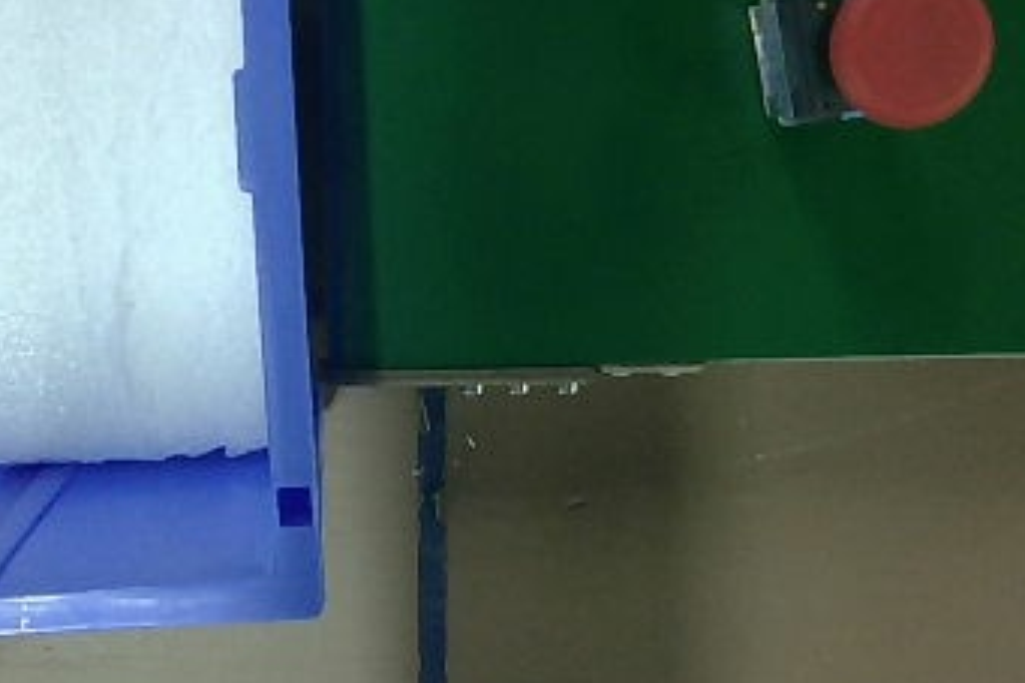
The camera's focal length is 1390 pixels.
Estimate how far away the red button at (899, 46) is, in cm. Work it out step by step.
True size ≈ 3.8 cm
Edges: (831, 46), (993, 46)
Size in pixels = 993 − 831 = 162 px
Distance = focal length × true size ÷ size in pixels = 1390 × 3.8 ÷ 162 = 32.6 cm
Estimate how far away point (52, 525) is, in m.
0.390
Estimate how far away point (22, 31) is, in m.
0.417
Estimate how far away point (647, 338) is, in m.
0.393
